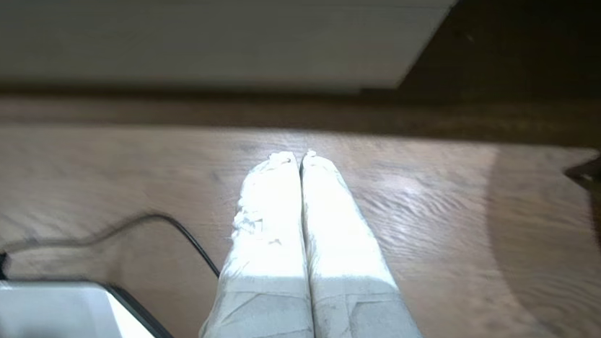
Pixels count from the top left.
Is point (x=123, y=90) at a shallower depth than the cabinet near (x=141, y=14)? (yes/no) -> no
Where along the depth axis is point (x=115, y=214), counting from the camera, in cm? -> about 86.6 cm
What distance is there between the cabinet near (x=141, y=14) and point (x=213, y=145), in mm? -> about 343 mm
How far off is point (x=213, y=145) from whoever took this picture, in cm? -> about 91.5 cm
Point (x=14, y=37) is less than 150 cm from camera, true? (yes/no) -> yes
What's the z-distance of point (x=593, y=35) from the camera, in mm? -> about 1015 mm
